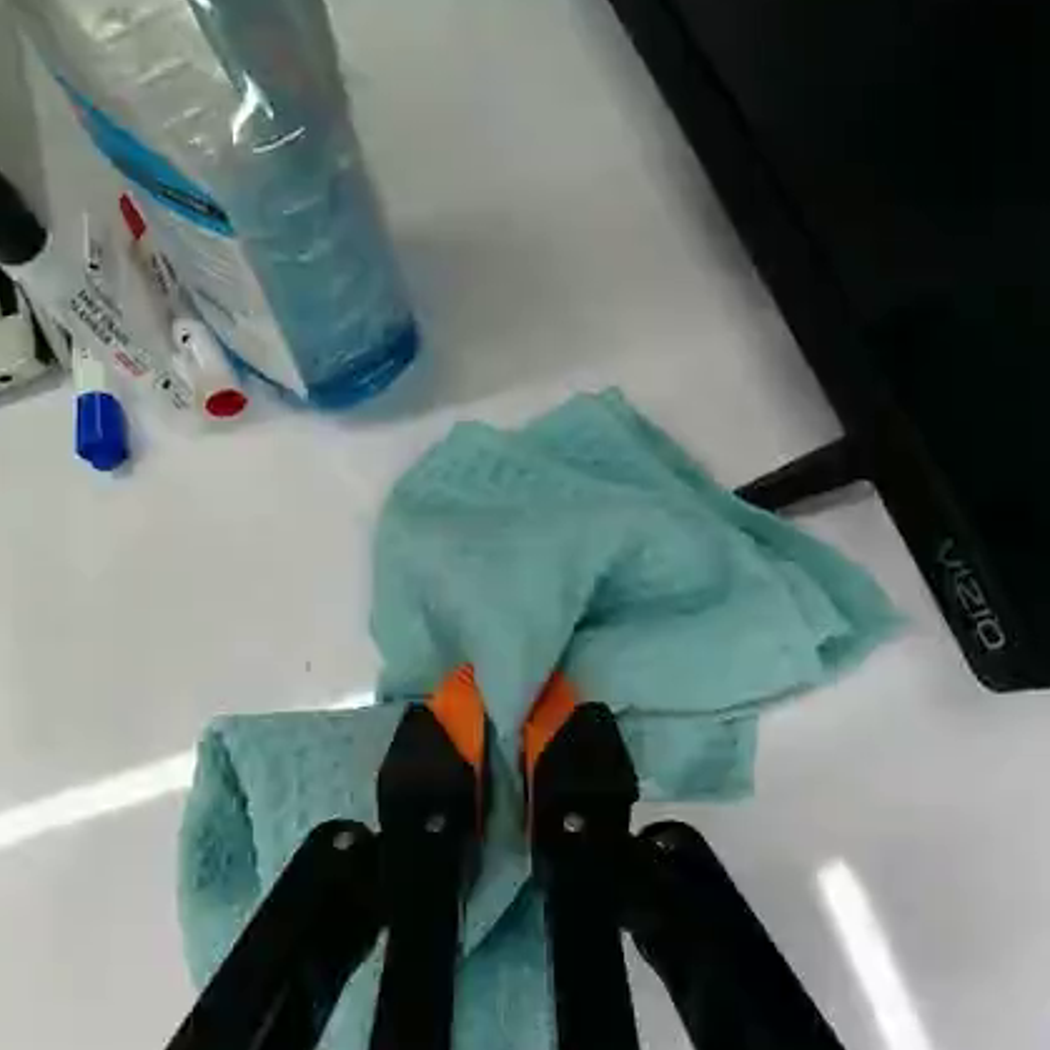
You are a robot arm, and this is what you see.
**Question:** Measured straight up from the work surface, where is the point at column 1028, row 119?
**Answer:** It's 127 mm up.

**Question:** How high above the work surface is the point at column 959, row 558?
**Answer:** Its height is 55 mm.

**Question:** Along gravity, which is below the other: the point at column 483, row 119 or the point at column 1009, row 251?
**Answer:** It's the point at column 483, row 119.

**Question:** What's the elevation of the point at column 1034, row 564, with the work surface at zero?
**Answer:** Its height is 74 mm.

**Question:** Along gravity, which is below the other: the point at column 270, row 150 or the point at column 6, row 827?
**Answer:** It's the point at column 6, row 827.

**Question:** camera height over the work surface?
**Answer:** The camera is at 217 mm.

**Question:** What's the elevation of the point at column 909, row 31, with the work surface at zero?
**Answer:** Its height is 121 mm.

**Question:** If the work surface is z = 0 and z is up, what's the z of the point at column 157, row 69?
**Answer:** Its height is 126 mm.

